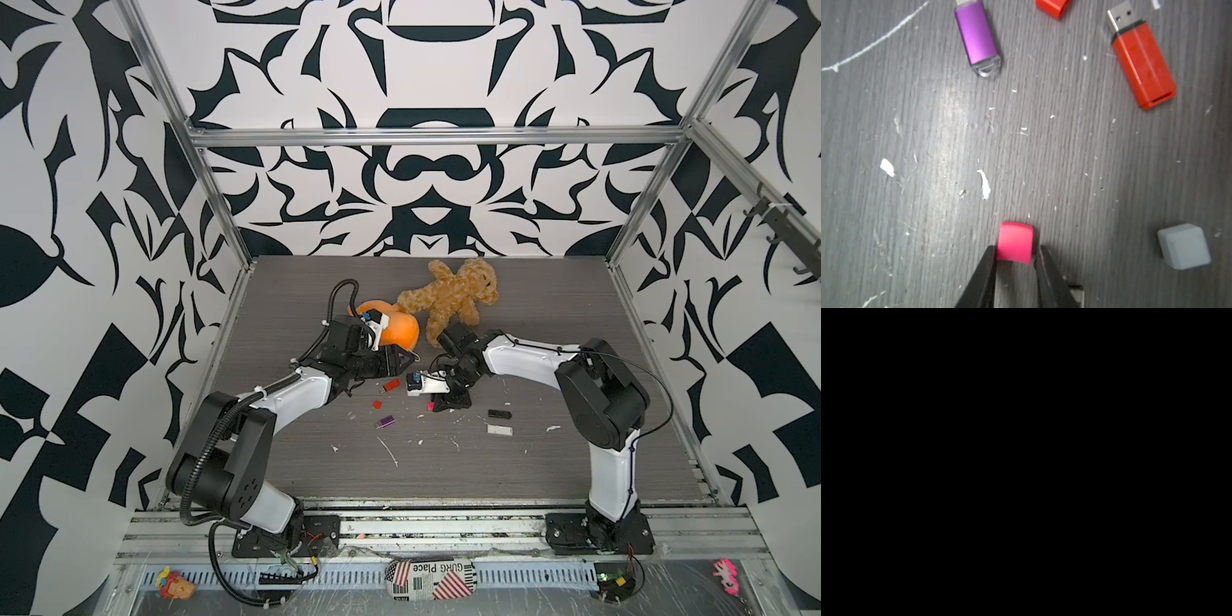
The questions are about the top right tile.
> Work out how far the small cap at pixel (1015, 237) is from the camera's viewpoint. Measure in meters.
0.088 meters from the camera.
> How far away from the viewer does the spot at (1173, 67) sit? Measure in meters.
About 0.097 meters.
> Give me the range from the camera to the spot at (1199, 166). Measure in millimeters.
Maybe 95 millimeters.
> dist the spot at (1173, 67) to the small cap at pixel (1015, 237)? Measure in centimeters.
Best guess: 12.0 centimeters.
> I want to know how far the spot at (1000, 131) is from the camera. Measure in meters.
The spot at (1000, 131) sits about 0.099 meters away.
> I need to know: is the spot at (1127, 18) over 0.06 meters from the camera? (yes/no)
yes
